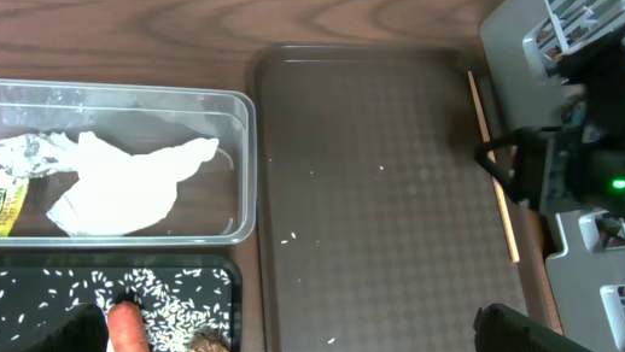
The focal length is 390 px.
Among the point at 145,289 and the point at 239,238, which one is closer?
the point at 239,238

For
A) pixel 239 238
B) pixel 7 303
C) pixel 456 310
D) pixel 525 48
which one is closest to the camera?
pixel 239 238

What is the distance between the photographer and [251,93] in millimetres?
444

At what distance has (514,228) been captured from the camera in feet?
1.50

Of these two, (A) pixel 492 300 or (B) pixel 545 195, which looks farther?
(A) pixel 492 300

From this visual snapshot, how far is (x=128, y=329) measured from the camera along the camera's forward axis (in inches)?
12.84

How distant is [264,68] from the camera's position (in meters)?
0.46

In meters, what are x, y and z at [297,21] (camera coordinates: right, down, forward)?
(-0.020, -0.192, 0.490)

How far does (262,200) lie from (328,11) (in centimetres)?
26.4

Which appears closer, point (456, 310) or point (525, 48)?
point (456, 310)

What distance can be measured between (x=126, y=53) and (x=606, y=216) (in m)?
0.53

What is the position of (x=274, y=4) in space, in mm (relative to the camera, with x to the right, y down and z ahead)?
(-48, -214, 492)

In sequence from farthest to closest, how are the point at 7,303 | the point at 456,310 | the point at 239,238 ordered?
the point at 456,310
the point at 7,303
the point at 239,238

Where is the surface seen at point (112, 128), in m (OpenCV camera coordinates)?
(-0.198, -0.047, 0.379)

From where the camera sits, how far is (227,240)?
0.32m

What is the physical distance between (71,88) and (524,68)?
18.68 inches

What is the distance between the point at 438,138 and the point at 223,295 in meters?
0.30

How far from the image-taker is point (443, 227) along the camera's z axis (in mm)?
441

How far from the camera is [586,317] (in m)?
0.41

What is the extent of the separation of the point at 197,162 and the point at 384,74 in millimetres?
250

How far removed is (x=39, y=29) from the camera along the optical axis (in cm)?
42.4

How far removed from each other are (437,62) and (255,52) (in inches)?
9.04

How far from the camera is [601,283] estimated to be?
393 mm
